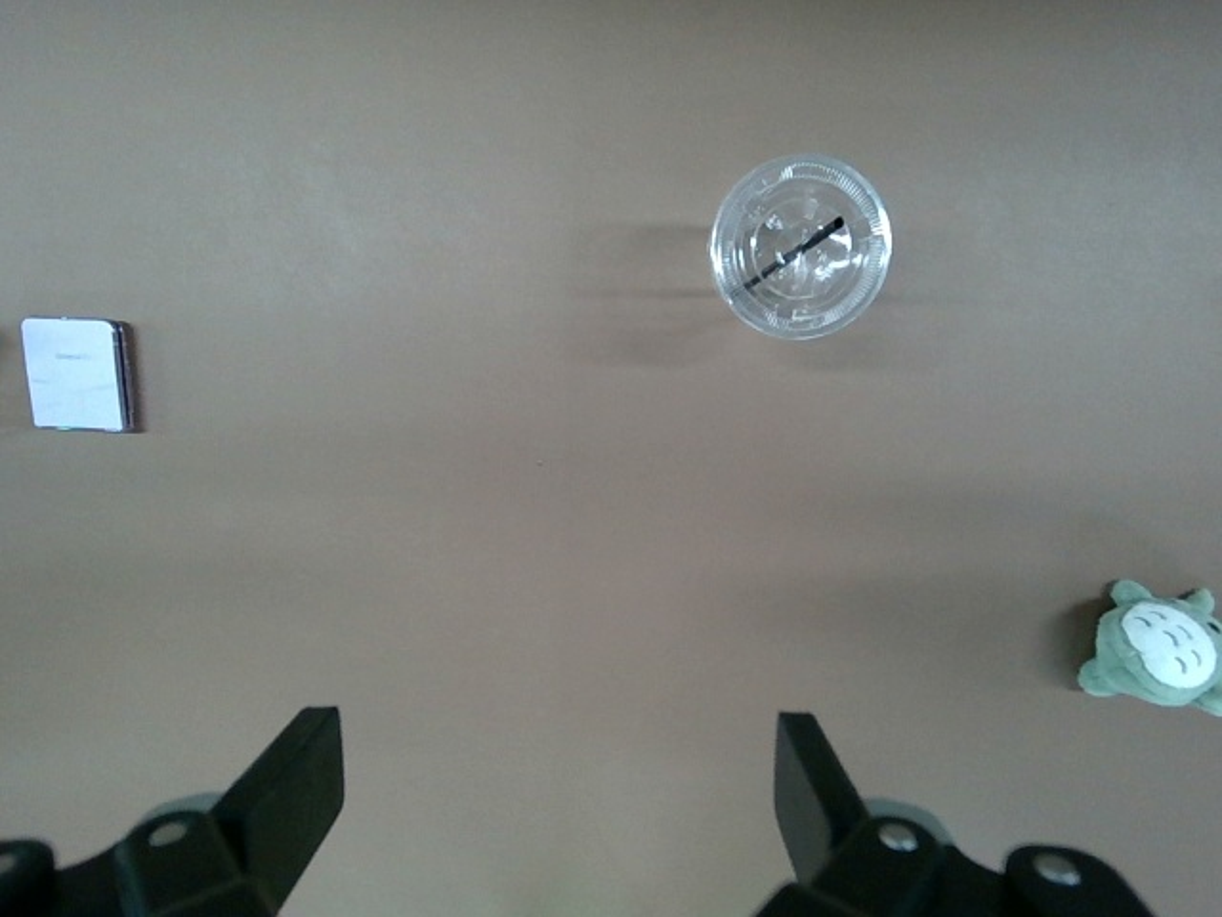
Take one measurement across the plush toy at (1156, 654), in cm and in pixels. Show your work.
True size ≈ 7.6 cm
Endpoints: (1149, 700), (1165, 598)
Size in pixels = √((1165 - 1149)² + (700 - 598)²) = 103 px
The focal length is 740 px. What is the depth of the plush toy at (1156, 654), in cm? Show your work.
Depth = focal length · true size / size in pixels = 740 · 7.6 / 103 = 54.6 cm
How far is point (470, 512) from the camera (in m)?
0.588
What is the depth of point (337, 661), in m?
0.617
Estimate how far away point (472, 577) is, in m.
0.598
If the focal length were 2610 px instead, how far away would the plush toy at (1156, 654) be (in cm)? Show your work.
Depth = focal length · true size / size in pixels = 2610 · 7.6 / 103 = 192.6 cm
